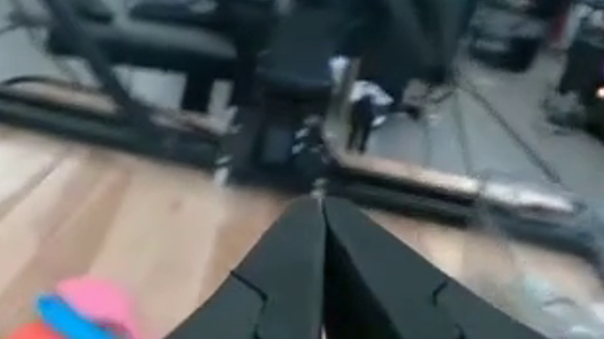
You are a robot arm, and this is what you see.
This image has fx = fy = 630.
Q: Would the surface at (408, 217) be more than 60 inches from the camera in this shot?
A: No
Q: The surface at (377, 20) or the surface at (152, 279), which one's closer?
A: The surface at (377, 20)
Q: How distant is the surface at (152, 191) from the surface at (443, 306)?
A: 23.5 inches
